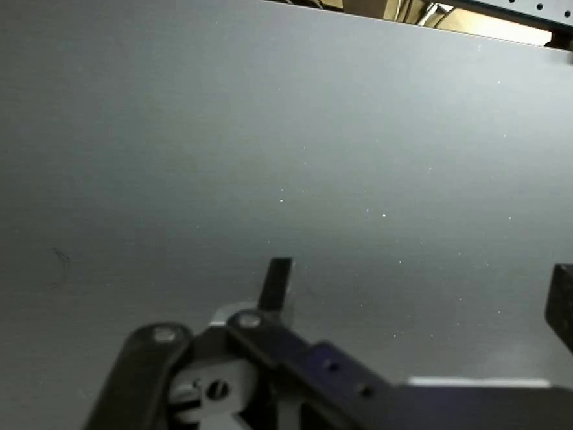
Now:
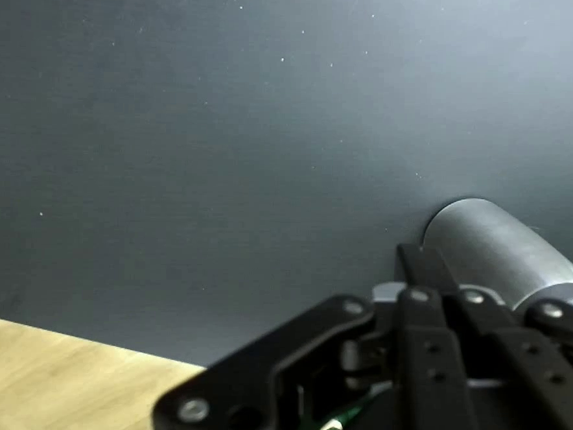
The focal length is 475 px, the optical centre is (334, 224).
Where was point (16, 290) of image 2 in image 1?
out of view
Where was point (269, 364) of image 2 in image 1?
on the gripper
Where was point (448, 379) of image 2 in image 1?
on the gripper
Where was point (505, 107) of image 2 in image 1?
out of view
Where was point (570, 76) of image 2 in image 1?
out of view
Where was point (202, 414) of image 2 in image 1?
on the gripper
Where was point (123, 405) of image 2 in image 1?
out of view
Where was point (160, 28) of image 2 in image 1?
[306, 325]
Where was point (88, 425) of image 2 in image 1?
out of view
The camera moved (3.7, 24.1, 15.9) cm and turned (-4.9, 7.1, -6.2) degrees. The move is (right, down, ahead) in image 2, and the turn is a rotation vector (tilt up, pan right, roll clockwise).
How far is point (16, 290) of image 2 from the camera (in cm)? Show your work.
Match in image 1: out of view, so can't triangulate
Estimated depth ~ 48.8 cm
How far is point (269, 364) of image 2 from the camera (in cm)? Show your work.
Match in image 1: it moves with the camera, so can't triangulate
Estimated depth ~ 9.8 cm
